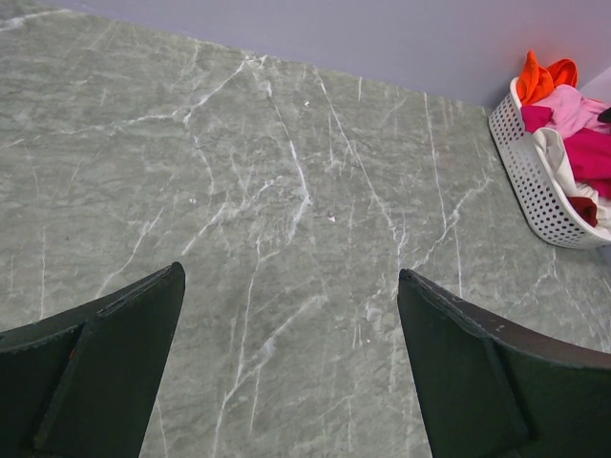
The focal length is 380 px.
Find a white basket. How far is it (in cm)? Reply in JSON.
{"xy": [555, 221], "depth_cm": 61.3}
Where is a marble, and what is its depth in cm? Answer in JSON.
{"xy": [293, 181], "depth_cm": 49.2}
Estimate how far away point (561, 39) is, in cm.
67.0
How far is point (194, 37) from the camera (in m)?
0.537
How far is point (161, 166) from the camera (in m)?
0.425
